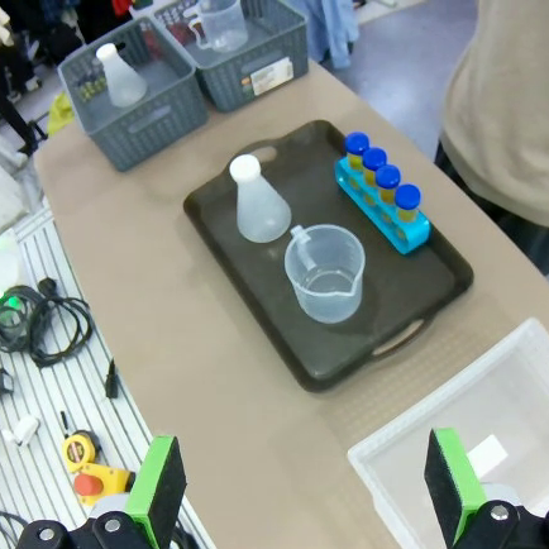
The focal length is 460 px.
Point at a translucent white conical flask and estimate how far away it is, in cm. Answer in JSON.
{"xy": [265, 214], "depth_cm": 64.1}
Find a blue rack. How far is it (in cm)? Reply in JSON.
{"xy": [405, 234], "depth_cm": 60.9}
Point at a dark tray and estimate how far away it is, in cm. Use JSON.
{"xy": [407, 287], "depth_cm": 63.6}
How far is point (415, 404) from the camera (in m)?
0.58
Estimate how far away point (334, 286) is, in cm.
64.9
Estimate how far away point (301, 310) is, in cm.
64.6
